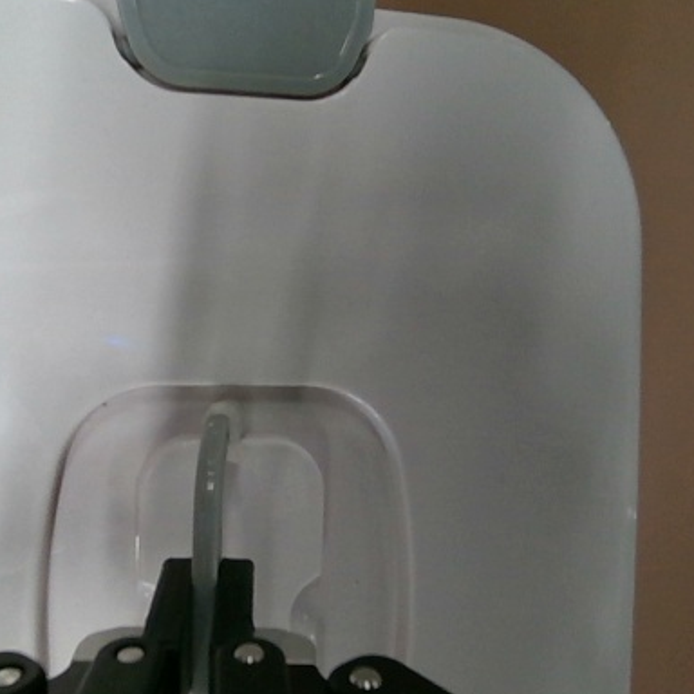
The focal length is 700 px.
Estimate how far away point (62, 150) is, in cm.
18.4
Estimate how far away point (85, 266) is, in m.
0.187
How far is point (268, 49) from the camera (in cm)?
18.2
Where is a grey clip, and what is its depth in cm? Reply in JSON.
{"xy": [243, 31], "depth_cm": 17.9}
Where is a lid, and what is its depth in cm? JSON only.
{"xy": [425, 259], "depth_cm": 19.9}
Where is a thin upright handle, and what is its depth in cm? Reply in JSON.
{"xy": [208, 476], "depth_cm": 17.6}
